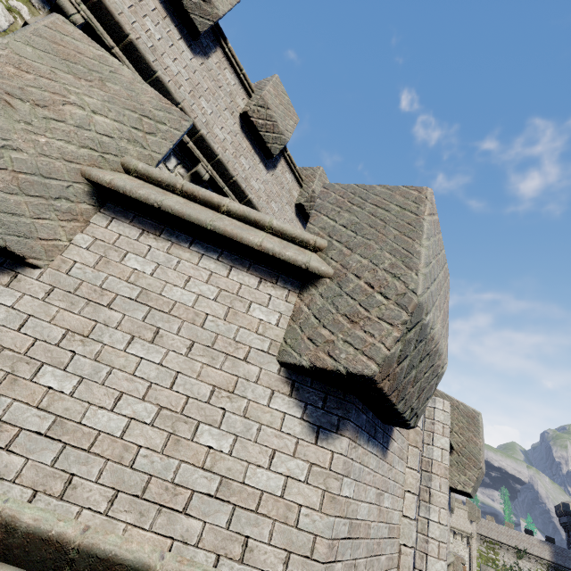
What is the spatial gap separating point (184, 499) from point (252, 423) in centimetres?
58

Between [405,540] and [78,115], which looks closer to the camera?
[78,115]

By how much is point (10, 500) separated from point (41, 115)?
2552mm

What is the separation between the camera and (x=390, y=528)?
2.84 m

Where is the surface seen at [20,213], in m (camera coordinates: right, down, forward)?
(-1.89, -0.51, 2.04)

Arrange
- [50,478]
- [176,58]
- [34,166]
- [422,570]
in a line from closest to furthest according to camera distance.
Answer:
[50,478] < [34,166] < [422,570] < [176,58]

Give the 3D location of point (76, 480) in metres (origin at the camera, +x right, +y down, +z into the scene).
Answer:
(-1.22, 1.14, 1.67)

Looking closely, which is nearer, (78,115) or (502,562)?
(78,115)

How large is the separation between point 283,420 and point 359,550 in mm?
1230

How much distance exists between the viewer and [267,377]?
2168 millimetres

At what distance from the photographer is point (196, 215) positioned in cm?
241

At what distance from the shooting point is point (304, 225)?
970cm

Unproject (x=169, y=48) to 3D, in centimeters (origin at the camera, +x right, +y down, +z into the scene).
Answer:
(-233, -473, 570)

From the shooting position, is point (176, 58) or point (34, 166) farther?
point (176, 58)

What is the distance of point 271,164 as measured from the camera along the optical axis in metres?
8.32

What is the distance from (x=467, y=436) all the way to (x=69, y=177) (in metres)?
8.85

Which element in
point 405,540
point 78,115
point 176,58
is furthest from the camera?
point 176,58

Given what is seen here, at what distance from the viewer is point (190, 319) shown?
7.30 ft

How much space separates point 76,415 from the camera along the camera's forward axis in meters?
1.80

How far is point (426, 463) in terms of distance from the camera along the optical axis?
561 centimetres

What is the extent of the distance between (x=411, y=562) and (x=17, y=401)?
13.3ft

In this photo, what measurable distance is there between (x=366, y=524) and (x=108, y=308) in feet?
8.79

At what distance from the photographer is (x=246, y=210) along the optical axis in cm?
270
